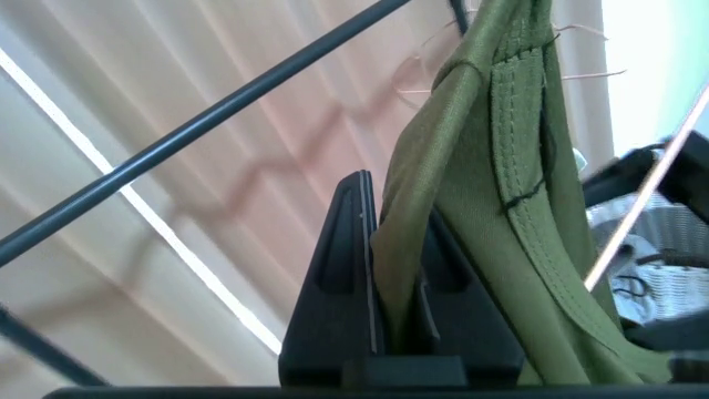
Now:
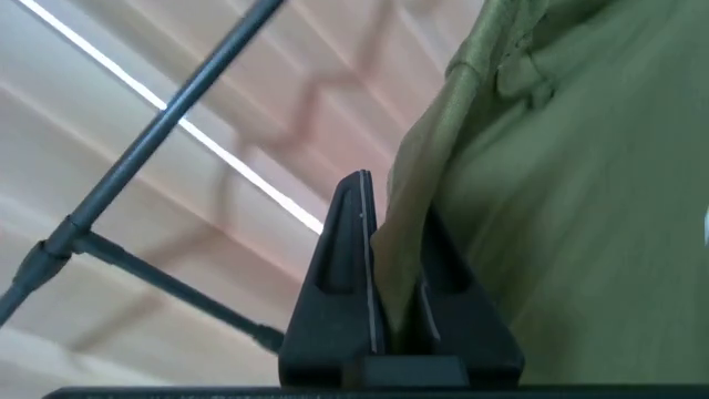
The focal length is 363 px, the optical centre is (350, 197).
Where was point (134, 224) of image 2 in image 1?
[24, 275]
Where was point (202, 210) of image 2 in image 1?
[111, 270]
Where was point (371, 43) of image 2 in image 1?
[317, 140]
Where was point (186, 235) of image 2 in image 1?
[84, 293]
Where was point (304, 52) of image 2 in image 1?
[254, 136]
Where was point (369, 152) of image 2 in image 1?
[296, 236]
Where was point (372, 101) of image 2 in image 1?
[308, 189]
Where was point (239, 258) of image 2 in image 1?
[138, 325]
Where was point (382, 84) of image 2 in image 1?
[320, 177]
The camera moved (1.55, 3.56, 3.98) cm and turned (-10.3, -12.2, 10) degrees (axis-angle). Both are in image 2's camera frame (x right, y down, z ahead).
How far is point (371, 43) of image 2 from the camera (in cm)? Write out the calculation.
Match in image 1: (317, 140)
Lens distortion: small
With the camera's turn undone = (317, 140) rotated by (10.3, 12.2, -10) degrees = (379, 71)
Parallax in y = 71 - 43 = 28 px
Pixels from centre = 71 - 197 = -126 px
Depth = (focal length · move down - pixels from centre · move ahead) / parallax = (363 · 3.56 - (-126) · 3.98) / 28 = (1292.28 - (-501.48)) / 28 = 1793.76 / 28 = 64.1 cm
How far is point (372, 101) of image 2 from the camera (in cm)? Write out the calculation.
Match in image 1: (308, 189)
Lens distortion: small
With the camera's turn undone = (308, 189) rotated by (10.3, 12.2, -10) degrees = (379, 124)
Parallax in y = 124 - 101 = 23 px
Pixels from centre = 124 - 197 = -73 px
Depth = (focal length · move down - pixels from centre · move ahead) / parallax = (363 · 3.56 - (-73) · 3.98) / 23 = (1292.28 - (-290.54)) / 23 = 1582.82 / 23 = 68.8 cm
